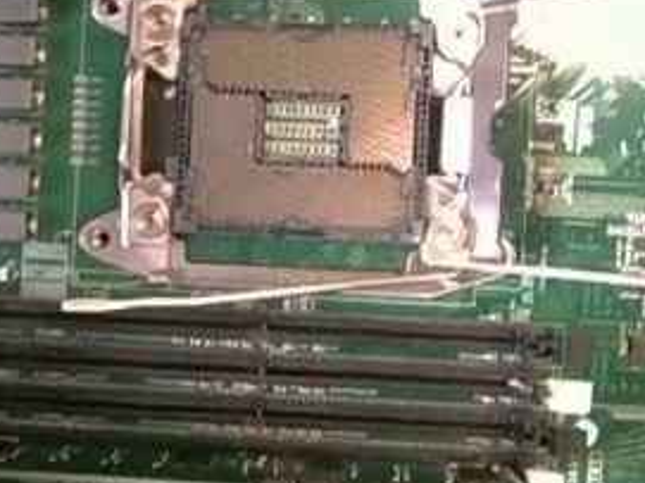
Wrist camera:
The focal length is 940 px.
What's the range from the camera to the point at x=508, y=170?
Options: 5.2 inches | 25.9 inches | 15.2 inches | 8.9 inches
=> 8.9 inches
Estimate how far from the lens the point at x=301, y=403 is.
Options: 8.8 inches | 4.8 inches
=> 8.8 inches
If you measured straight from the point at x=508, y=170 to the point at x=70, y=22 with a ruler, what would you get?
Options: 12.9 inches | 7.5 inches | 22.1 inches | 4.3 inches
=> 4.3 inches
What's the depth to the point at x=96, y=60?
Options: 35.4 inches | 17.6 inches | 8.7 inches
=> 8.7 inches
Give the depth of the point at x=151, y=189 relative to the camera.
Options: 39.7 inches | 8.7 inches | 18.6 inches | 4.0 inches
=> 8.7 inches
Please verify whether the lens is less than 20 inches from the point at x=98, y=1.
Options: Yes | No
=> Yes
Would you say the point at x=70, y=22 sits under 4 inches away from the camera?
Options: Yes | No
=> No
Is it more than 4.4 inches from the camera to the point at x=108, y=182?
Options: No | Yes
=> Yes
